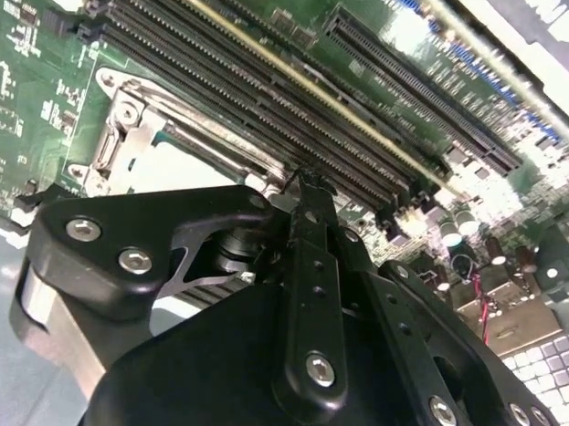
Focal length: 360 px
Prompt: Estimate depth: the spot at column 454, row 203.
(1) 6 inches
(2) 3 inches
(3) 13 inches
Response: (1)

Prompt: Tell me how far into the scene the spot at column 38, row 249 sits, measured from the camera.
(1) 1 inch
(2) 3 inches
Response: (2)

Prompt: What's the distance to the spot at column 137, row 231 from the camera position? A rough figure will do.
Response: 3 inches

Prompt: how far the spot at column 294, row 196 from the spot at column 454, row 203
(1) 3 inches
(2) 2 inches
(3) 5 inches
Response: (1)

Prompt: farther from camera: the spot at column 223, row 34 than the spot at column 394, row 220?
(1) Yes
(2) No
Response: (2)

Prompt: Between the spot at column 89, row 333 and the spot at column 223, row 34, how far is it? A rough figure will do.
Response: 4 inches

